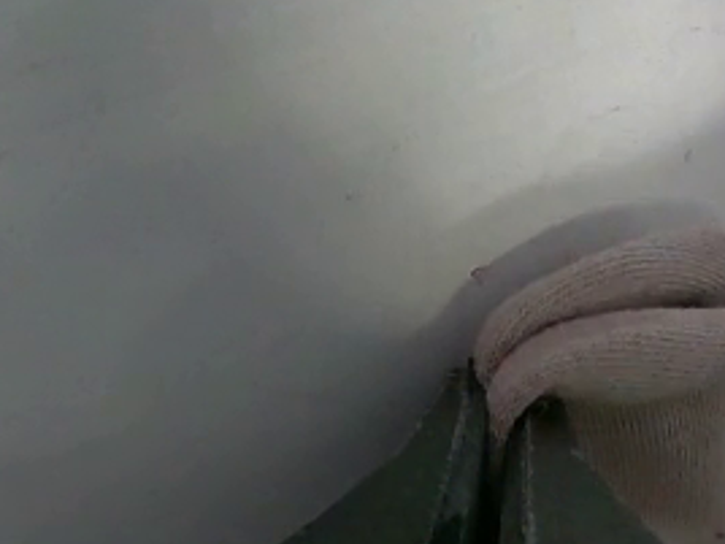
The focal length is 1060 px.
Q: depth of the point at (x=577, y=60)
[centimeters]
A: 14.7 centimeters
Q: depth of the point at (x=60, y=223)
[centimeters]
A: 11.5 centimeters
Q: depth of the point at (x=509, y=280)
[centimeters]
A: 15.4 centimeters
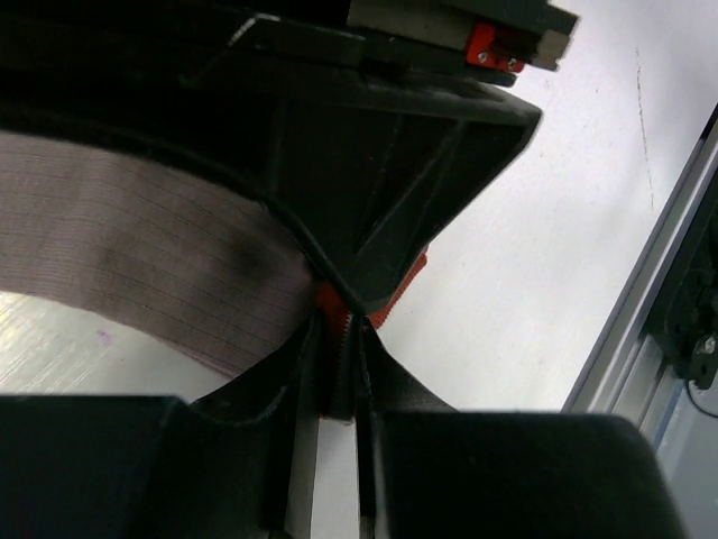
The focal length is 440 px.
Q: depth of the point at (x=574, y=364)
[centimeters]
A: 23.3 centimeters
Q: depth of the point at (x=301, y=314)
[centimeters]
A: 15.9 centimeters
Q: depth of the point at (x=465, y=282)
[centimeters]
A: 19.7 centimeters
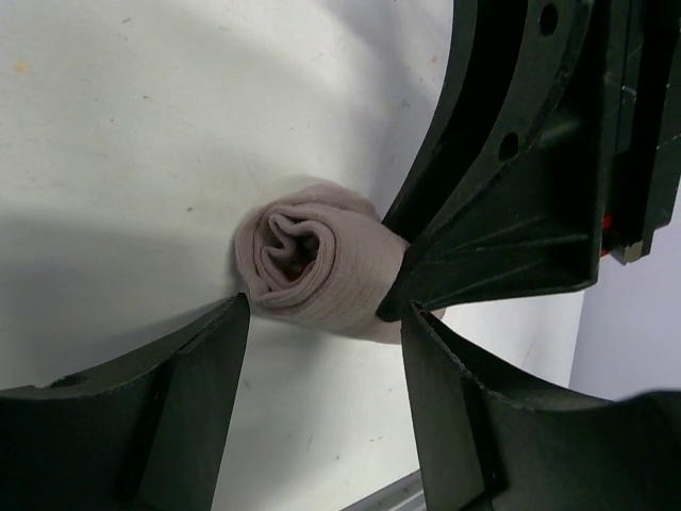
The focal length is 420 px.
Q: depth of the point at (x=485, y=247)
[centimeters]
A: 14.7 centimeters
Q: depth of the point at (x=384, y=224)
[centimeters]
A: 17.6 centimeters
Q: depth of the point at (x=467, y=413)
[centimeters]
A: 7.1 centimeters
